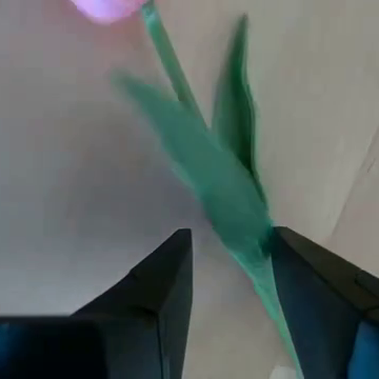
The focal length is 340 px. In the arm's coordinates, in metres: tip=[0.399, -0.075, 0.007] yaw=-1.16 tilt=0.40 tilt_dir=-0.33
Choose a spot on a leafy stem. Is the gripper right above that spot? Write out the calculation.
Leafy stem: at (220, 173)
Going straight down, the gripper lands at: (215, 239)
Gap right in the image ≈ 0.001 m
Gap up in the image ≈ 0.022 m
Image right, in the arm's axes = (cos(yaw), sin(yaw)) = (cos(-1.16), sin(-1.16)) = (0.399, -0.917)
Image up, in the arm's axes = (-sin(yaw), cos(yaw)) = (0.917, 0.399)
Move = gap right × image right + gap up × image up = 0.001 × (0.399, -0.917) + 0.022 × (0.917, 0.399) = (0.021, 0.008) m
New position = tip + move = (0.399, -0.075) + (0.021, 0.008) = (0.420, -0.067) m
Distance to move = √(0.021² + 0.008²) = 0.022 m
Lined up (within 0.02 m)? 0.022 ≥ 0.02, so no
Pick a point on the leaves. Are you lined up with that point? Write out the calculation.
Leaves: at (261, 258)
Going straight down, the gripper lands at: (215, 239)
Gap right in the image ≈ 0.016 m
Gap up in the image ≈ -0.007 m
Image right, in the arm's axes = (cos(yaw), sin(yaw)) = (cos(-1.16), sin(-1.16)) = (0.399, -0.917)
Image up, in the arm's axes = (-sin(yaw), cos(yaw)) = (0.917, 0.399)
Move = gap right × image right + gap up × image up = 0.016 × (0.399, -0.917) + (-0.007) × (0.917, 0.399) = (0.000, -0.017) m
New position = tip + move = (0.399, -0.075) + (0.000, -0.017) = (0.399, -0.092) m
Distance to move = √(0.000² + (-0.017)²) = 0.017 m
Lined up (within 0.02 m)? 0.017 < 0.02, so yes
